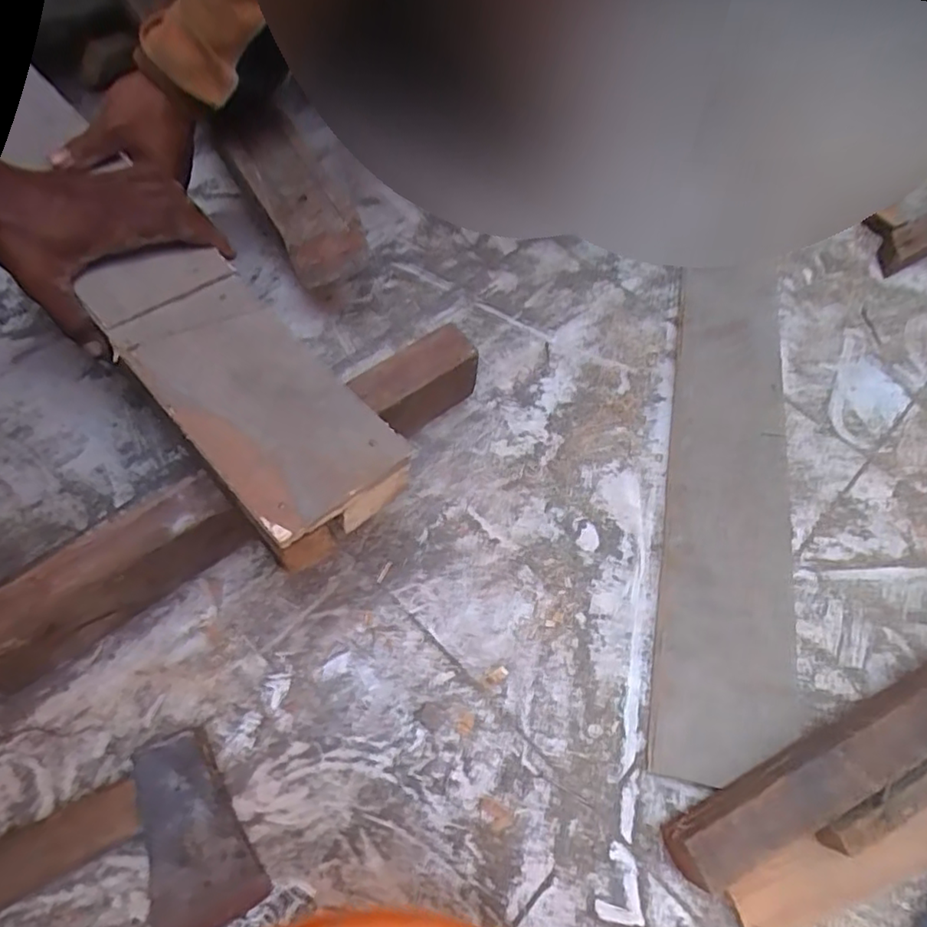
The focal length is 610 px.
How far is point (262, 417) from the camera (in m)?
0.405
